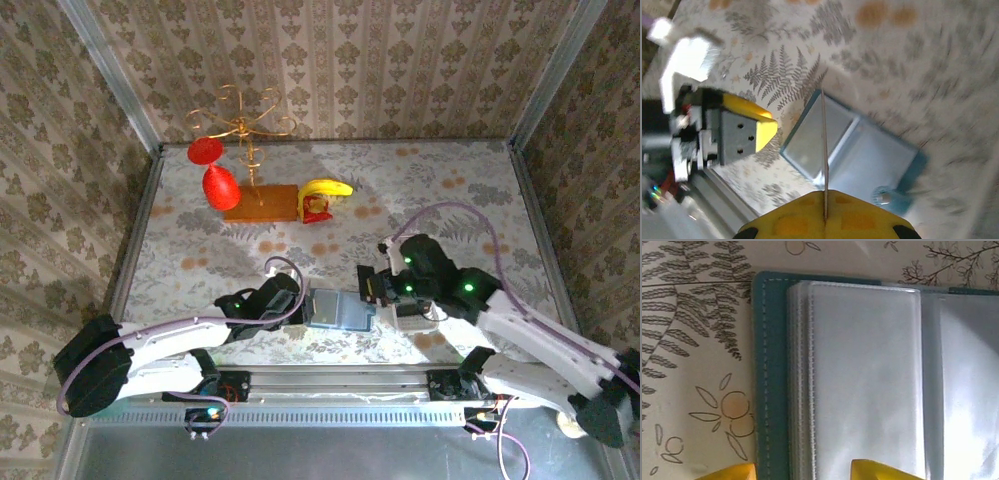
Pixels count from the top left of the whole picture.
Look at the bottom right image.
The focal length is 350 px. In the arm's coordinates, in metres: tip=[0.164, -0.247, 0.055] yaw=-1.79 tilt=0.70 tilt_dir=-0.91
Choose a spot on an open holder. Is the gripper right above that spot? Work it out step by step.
Open holder: pixel (867, 394)
Where the gripper would land: (754, 452)
Error right in the picture ≈ 0.043 m
Error up in the picture ≈ 0.020 m
Picture right, in the arm's axes = (cos(yaw), sin(yaw)) = (cos(-1.79), sin(-1.79)) = (-0.217, -0.976)
Picture up, in the arm's axes = (-sin(yaw), cos(yaw)) = (0.976, -0.217)
Move = error right · picture right + error up · picture up = 0.043 · (-0.217, -0.976) + 0.020 · (0.976, -0.217) = (0.010, -0.046) m
Target = tip + move = (0.164, -0.247) + (0.010, -0.046) = (0.174, -0.293) m
Length of the move = √(0.010² + (-0.046)²) = 0.047 m
Lined up (within 0.02 m)? 0.047 ≥ 0.02, so no
